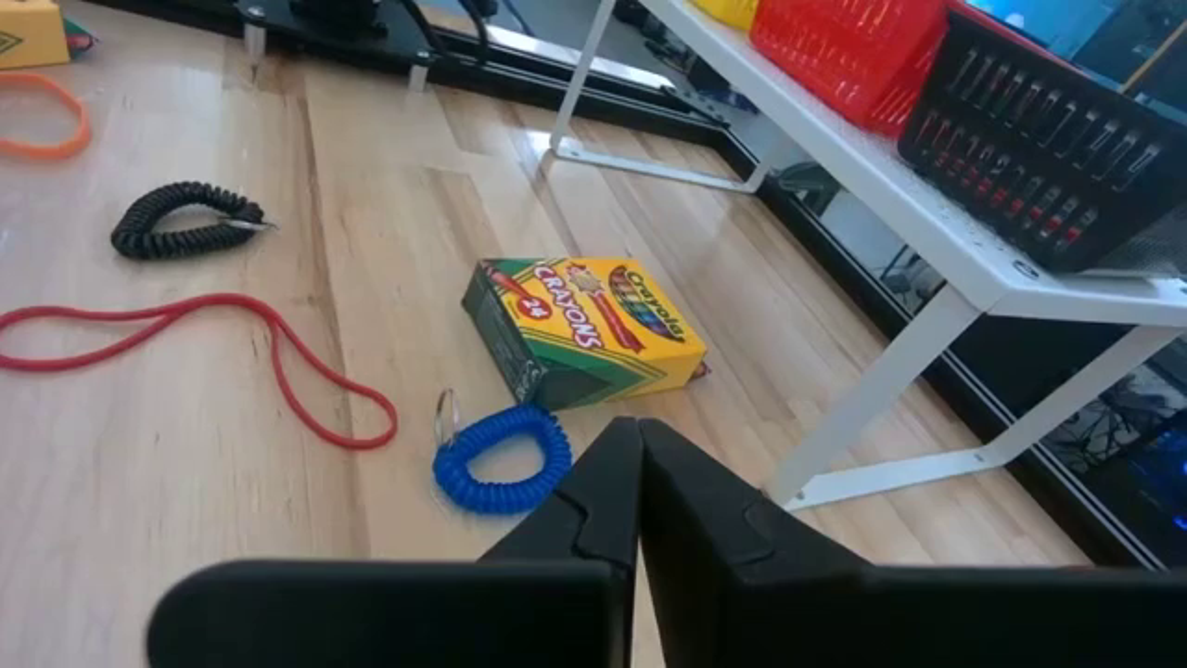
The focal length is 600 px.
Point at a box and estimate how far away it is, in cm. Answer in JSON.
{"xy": [590, 340], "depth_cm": 26.5}
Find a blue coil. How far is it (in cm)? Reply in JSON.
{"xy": [485, 498], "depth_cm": 21.2}
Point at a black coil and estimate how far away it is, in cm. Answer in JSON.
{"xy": [141, 244], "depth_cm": 23.5}
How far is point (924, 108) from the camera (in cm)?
24.0
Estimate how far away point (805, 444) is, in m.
0.257
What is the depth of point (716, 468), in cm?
8.3
